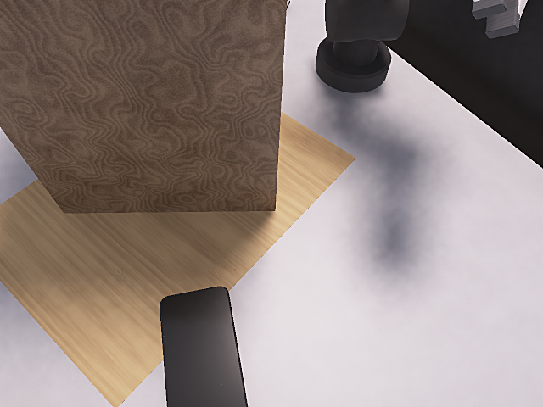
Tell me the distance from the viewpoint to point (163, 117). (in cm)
39.7 centimetres
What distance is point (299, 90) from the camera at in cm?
66.3 centimetres
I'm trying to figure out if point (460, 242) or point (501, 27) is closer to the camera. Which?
Point (501, 27)
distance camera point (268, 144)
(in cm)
43.3 centimetres
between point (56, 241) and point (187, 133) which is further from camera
Point (56, 241)
